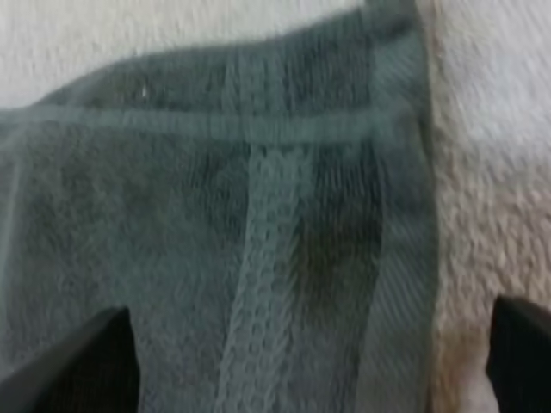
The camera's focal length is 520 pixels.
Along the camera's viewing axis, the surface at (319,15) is 0.16 metres out.
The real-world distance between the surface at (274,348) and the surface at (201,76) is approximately 0.10 metres.
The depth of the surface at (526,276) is 0.12 metres.
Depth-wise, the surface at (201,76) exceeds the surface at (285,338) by 0.05 metres.
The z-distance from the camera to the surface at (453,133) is 0.13 metres.
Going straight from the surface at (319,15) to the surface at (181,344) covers 0.10 metres.
